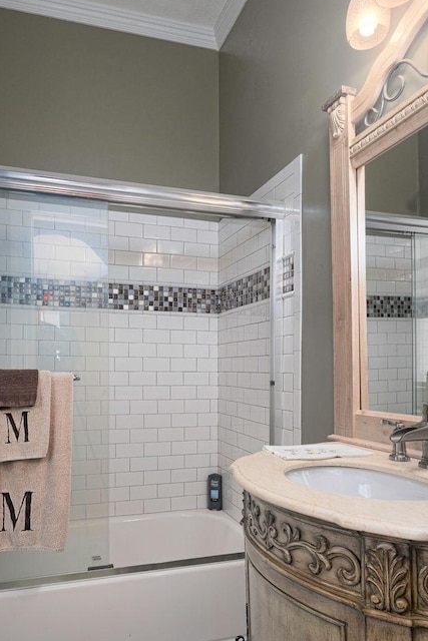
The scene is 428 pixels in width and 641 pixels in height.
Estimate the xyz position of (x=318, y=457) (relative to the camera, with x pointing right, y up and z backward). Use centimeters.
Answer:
(28, -37, -127)

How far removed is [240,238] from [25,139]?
50.4 inches

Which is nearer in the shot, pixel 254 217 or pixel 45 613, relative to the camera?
pixel 45 613

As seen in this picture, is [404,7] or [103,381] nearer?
[404,7]

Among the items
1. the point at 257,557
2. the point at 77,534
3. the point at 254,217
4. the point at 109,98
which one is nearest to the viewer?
the point at 257,557

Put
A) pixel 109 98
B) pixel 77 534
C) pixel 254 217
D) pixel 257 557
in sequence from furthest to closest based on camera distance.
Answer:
pixel 109 98 → pixel 254 217 → pixel 77 534 → pixel 257 557

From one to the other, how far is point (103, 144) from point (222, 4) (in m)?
1.00

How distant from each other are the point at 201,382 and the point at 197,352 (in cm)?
19

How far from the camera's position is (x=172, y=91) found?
2.94m

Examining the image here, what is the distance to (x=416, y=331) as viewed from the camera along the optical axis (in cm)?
139

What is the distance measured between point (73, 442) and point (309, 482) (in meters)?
1.00

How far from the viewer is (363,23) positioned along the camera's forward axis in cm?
151

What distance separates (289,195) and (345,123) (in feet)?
1.52

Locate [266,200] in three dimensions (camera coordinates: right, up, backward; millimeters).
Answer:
(235, 542, -2234)

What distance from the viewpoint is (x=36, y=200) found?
6.02ft

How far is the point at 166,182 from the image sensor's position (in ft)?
9.44

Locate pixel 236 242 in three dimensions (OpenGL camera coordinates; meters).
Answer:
(0.12, 0.43, -2.72)

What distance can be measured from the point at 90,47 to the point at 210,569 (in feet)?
9.15

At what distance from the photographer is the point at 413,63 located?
1377 mm

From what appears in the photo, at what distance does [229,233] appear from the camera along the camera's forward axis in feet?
9.32

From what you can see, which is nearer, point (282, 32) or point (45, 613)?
point (45, 613)

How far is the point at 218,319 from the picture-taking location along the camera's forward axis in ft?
9.71

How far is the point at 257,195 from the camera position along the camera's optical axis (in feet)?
7.96
